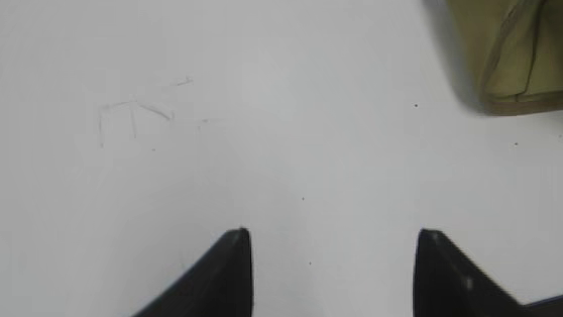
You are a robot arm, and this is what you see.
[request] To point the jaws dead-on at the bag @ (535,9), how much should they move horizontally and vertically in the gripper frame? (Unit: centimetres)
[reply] The alignment correction needed for the bag @ (535,9) in the gripper frame is 12.9 centimetres to the right and 3.3 centimetres up.
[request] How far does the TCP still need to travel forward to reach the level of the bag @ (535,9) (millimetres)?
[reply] Counting only the direction the gripper points, the bag @ (535,9) is ahead of the jaw tips by 218 millimetres.
